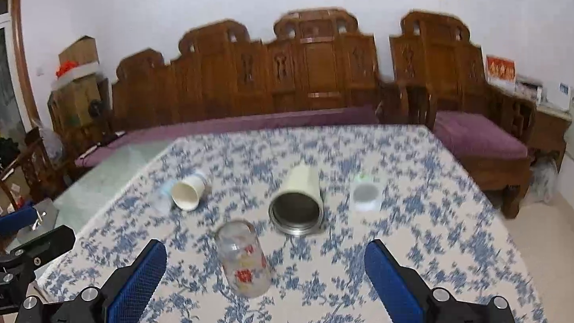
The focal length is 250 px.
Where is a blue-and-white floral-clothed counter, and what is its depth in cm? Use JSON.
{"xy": [307, 312], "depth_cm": 28.5}
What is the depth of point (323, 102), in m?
1.419
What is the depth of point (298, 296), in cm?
31.1
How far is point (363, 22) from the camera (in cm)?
121.7
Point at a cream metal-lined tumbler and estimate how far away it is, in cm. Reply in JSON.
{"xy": [299, 203], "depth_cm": 42.9}
